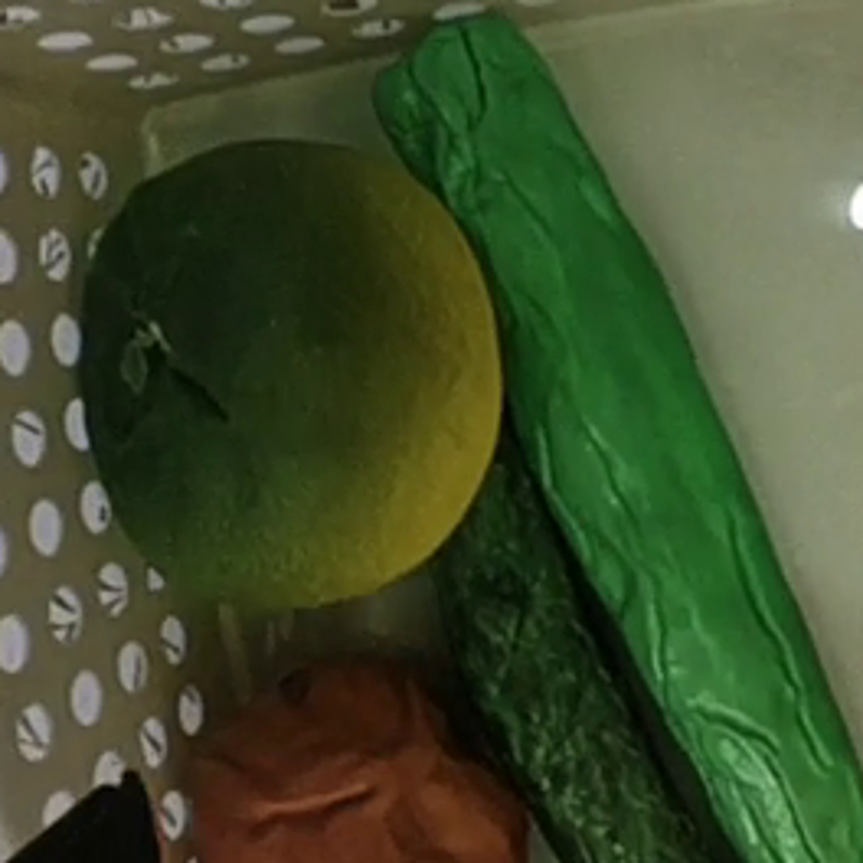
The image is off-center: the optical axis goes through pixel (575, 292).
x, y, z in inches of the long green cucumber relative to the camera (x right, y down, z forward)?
(0.4, 1.1, 7.1)
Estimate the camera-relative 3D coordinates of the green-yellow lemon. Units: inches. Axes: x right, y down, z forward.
(-1.4, 0.4, 5.6)
